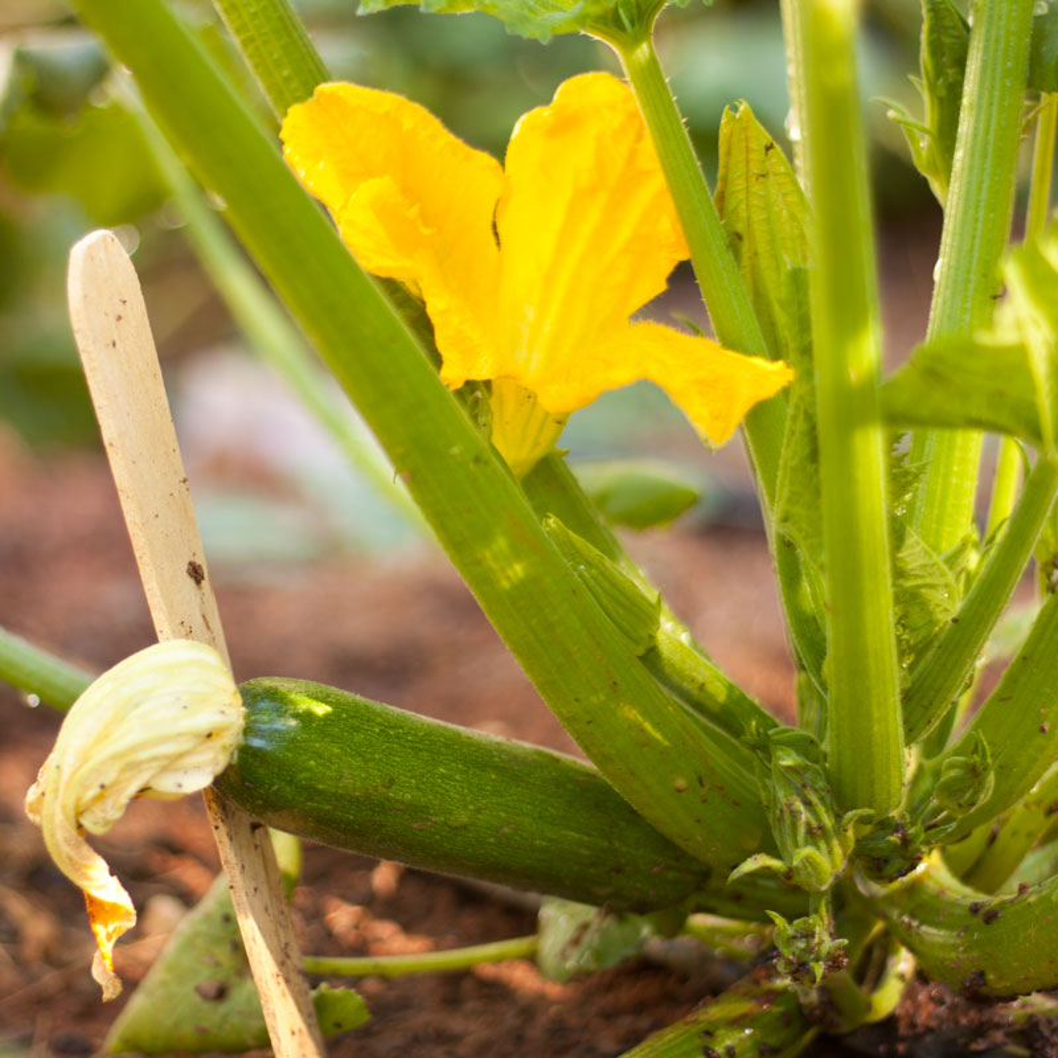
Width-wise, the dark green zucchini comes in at 39 mm.
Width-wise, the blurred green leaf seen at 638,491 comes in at 23 mm.
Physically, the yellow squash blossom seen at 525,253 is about 137 mm in length.
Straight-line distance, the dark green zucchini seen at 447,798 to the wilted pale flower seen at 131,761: 92 mm.
